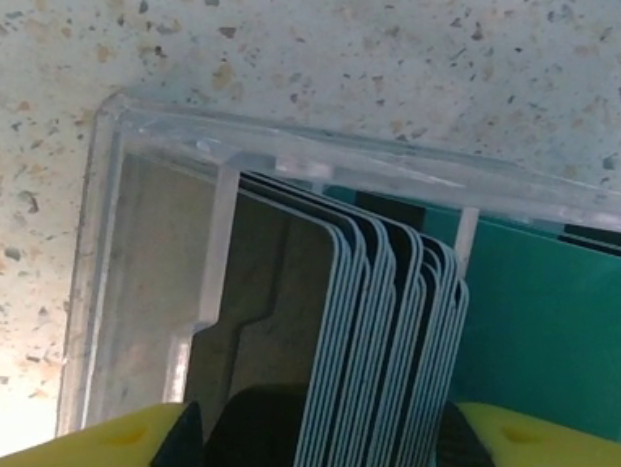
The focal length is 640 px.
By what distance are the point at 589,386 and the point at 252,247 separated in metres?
0.050

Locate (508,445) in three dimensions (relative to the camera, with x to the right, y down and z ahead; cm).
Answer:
(2.3, 2.5, 7.5)

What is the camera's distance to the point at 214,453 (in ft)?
0.316

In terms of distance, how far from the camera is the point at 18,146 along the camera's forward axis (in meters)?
0.116

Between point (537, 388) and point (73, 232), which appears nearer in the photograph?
point (537, 388)

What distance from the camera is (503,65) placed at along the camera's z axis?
139 mm

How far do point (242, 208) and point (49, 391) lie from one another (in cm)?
6.9

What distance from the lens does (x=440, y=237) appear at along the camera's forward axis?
9.3 centimetres

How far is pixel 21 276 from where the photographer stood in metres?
0.122

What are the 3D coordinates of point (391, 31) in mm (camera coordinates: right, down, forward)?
(17, -42, 130)

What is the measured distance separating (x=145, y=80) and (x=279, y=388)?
67 mm

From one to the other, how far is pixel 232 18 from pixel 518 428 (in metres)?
0.087

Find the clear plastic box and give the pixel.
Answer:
(140, 224)

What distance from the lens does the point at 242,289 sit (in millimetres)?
89

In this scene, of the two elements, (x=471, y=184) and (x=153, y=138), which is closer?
(x=153, y=138)

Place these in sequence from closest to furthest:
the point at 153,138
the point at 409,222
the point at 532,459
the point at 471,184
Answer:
1. the point at 532,459
2. the point at 409,222
3. the point at 153,138
4. the point at 471,184

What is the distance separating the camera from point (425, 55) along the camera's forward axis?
133 mm

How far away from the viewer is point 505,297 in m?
0.092
